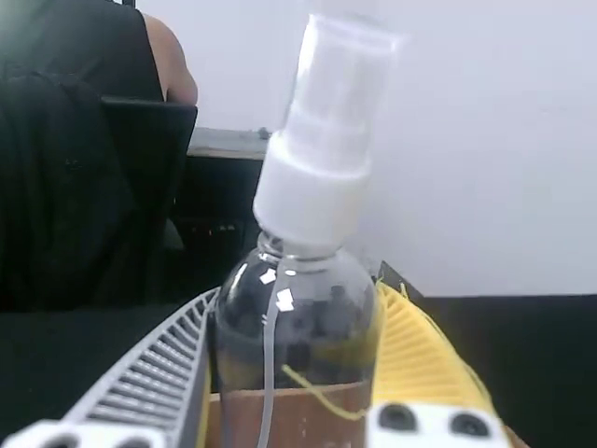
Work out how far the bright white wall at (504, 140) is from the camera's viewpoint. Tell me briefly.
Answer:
833 mm.
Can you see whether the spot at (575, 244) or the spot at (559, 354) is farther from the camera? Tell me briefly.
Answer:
The spot at (575, 244), I'd say.
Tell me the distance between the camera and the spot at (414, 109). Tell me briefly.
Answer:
1058 mm.
